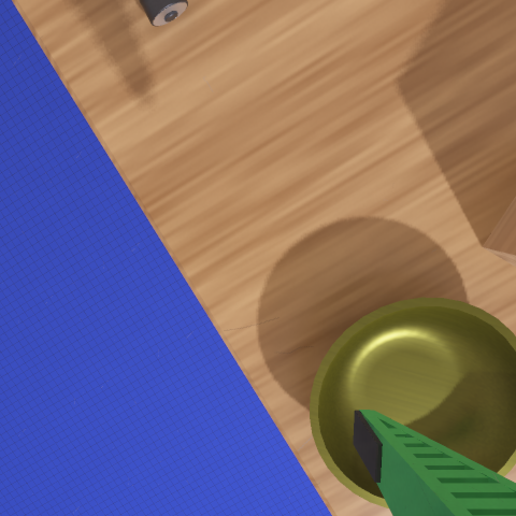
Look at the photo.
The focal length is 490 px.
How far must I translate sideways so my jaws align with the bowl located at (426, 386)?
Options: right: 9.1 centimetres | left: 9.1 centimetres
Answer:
right: 9.1 centimetres
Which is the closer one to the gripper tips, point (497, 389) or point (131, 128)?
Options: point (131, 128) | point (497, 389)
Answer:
point (131, 128)
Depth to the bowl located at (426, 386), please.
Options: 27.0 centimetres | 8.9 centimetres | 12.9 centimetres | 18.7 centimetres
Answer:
18.7 centimetres
